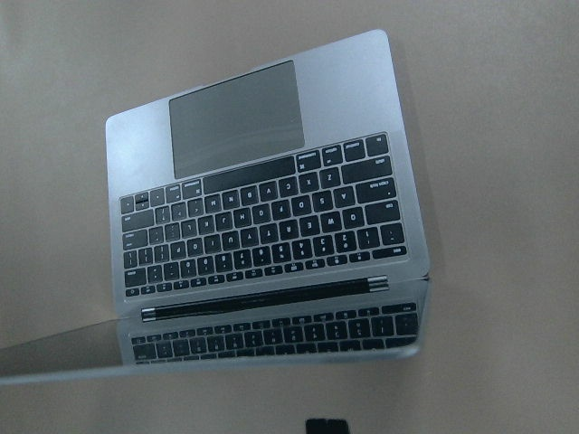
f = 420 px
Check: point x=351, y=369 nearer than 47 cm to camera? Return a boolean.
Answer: True
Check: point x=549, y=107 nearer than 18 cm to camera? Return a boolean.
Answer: False
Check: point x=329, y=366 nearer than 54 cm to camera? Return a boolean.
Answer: True
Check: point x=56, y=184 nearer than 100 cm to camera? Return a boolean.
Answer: True
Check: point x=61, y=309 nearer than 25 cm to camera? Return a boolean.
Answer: False
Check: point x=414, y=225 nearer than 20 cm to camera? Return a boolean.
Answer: False
